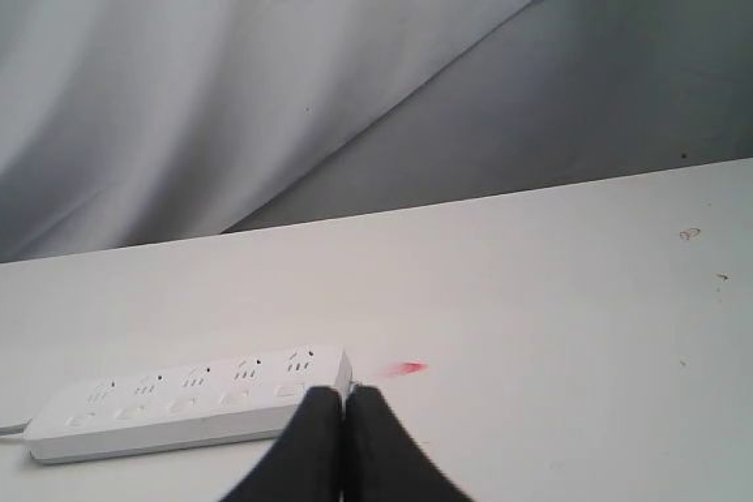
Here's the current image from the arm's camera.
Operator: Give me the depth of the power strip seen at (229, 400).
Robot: Approx. 0.441 m
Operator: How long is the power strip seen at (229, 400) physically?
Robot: Approx. 0.245 m
